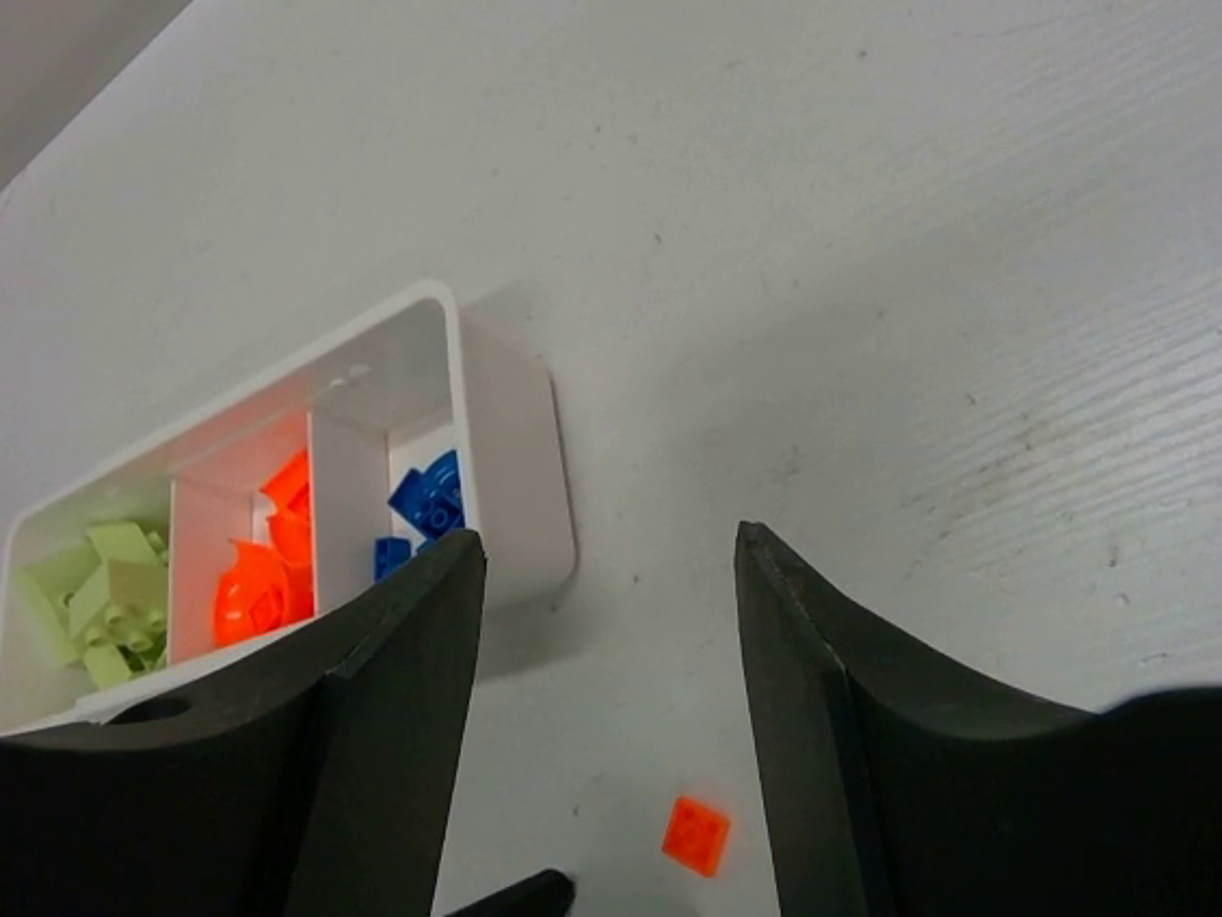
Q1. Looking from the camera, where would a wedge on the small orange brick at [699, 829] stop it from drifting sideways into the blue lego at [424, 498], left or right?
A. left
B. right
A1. A. left

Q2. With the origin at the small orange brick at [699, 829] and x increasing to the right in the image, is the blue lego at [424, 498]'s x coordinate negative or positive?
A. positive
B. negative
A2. B. negative

